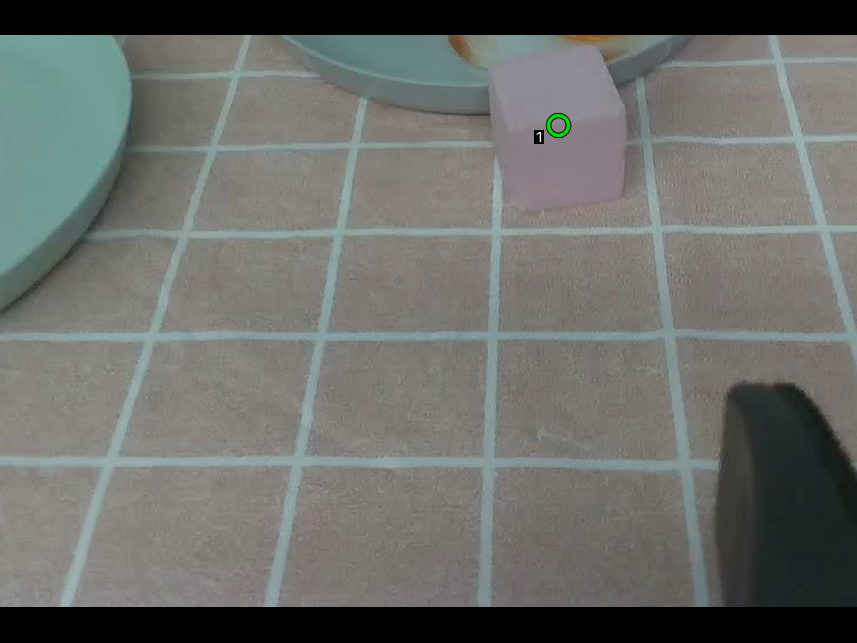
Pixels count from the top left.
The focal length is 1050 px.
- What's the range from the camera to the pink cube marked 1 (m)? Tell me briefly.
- From the lens, the pink cube marked 1 is about 0.30 m away.
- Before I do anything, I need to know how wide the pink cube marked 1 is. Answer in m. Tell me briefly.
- The real width of the pink cube marked 1 is roughly 0.04 m.
